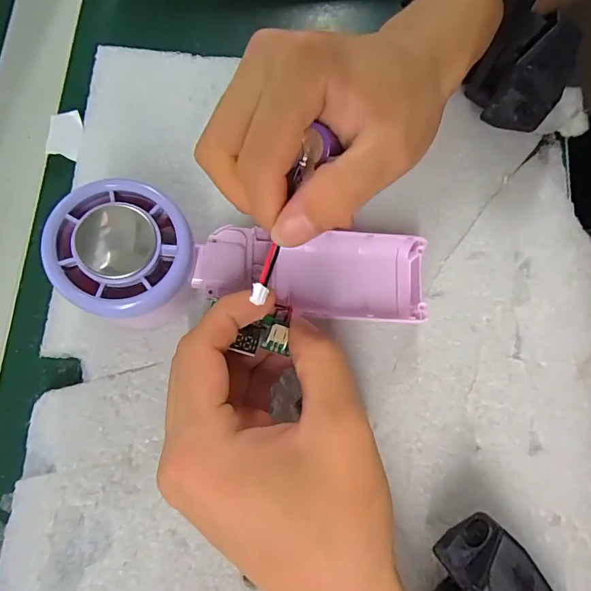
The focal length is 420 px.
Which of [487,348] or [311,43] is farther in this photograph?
[487,348]

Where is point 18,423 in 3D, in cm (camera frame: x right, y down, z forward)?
(-13.8, 6.4, 21.0)

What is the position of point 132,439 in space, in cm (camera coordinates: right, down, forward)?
(-7.7, 6.8, 20.0)

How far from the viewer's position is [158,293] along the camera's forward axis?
0.545 ft

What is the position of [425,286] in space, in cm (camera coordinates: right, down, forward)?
(6.9, -0.5, 22.2)

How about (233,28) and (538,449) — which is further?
(233,28)

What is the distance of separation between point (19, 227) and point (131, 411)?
0.122 m

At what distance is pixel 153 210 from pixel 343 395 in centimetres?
10.4

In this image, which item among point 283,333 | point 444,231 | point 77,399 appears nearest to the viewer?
point 283,333

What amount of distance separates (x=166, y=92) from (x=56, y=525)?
22.6 centimetres

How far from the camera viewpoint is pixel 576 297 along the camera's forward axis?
0.219 m

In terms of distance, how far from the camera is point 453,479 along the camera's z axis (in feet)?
0.656

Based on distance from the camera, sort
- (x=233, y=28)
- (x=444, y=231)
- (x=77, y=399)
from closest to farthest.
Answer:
(x=77, y=399) → (x=444, y=231) → (x=233, y=28)

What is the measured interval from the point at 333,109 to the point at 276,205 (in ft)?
0.133

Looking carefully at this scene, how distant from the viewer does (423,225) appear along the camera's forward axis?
229mm

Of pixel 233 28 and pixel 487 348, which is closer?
pixel 487 348

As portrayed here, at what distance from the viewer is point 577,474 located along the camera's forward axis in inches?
7.96

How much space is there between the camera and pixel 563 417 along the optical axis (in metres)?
0.207

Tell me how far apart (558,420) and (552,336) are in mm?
41

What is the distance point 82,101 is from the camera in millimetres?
239

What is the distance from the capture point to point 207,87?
0.780 feet

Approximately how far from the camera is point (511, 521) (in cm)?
19.5

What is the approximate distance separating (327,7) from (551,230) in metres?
0.194
